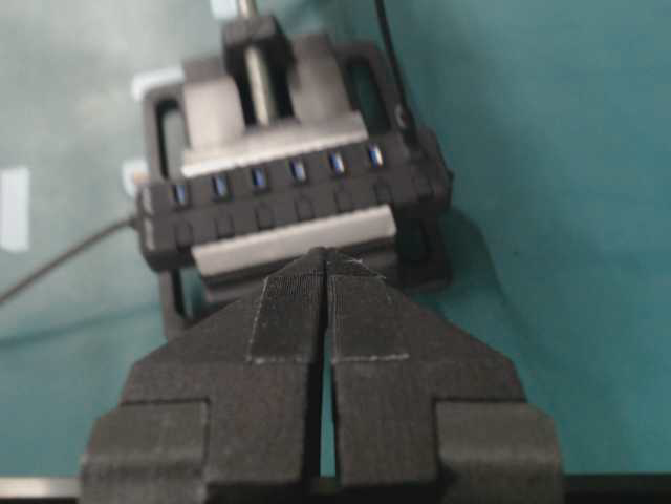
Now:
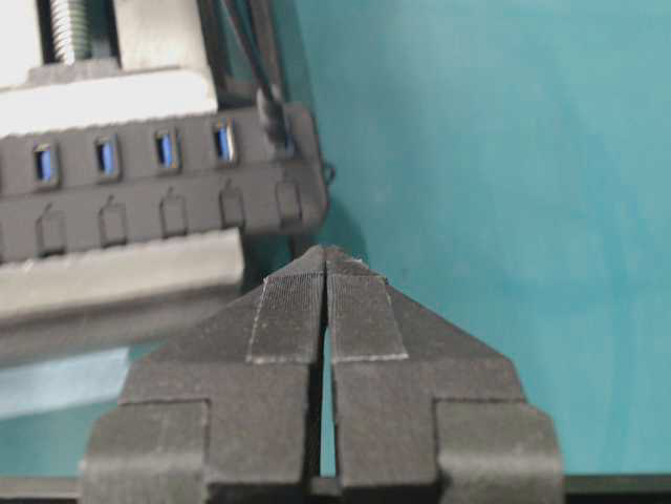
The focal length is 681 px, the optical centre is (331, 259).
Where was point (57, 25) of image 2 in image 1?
[255, 103]
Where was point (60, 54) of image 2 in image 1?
[260, 123]
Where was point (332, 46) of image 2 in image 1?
[440, 111]
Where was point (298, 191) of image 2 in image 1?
[428, 178]
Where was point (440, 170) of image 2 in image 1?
[534, 182]
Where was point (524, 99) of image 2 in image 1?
[593, 127]
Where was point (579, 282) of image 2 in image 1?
[664, 250]
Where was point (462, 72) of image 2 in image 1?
[541, 116]
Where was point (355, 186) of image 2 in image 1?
[470, 199]
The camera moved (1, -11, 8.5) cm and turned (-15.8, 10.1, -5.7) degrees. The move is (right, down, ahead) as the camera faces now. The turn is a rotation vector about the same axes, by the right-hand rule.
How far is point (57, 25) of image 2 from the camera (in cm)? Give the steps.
In image 1: (255, 103)
Lens distortion: small
Without the rotation = (255, 103) rotated by (15.8, -10.1, 5.7) degrees = (142, -139)
Shift in y = -139 − 25 = -164 px
Pixels from centre = -139 − 259 = -398 px
Depth = (focal length × move down − pixels from centre × move ahead) / shift = (681 × (-11) − (-398) × 8.5) / (-164) = (-7491 − (-3383)) / (-164) = -4108 / (-164) = 25.0 cm
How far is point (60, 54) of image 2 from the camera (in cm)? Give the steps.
In image 1: (260, 123)
Lens distortion: small
Without the rotation = (260, 123) rotated by (15.8, -10.1, 5.7) degrees = (146, -113)
Shift in y = -113 − 54 = -167 px
Pixels from centre = -113 − 259 = -372 px
Depth = (focal length × move down − pixels from centre × move ahead) / shift = (681 × (-11) − (-372) × 8.5) / (-167) = (-7491 − (-3162)) / (-167) = -4329 / (-167) = 25.9 cm
